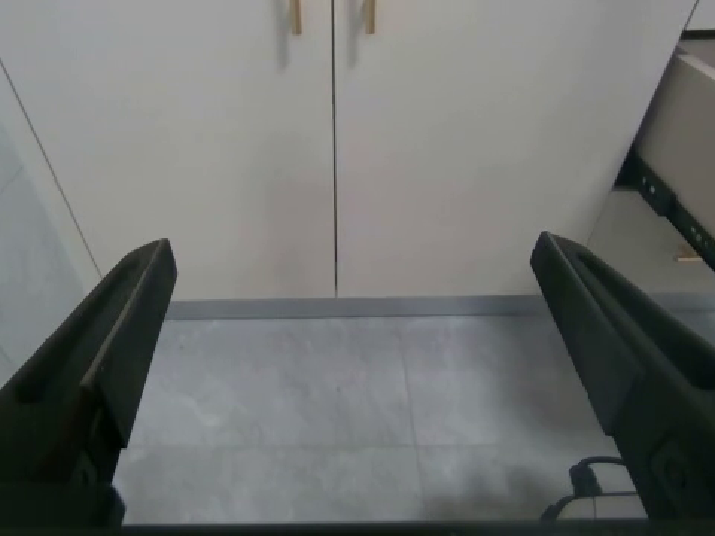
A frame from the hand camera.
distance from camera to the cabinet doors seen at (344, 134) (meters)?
about 0.660 m
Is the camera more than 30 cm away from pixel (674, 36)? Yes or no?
yes
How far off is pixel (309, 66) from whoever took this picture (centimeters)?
about 59.0 cm
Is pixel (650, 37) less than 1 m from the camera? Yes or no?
yes
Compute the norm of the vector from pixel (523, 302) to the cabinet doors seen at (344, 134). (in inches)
about 22.3 in
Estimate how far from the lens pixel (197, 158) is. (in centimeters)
about 67.1 cm
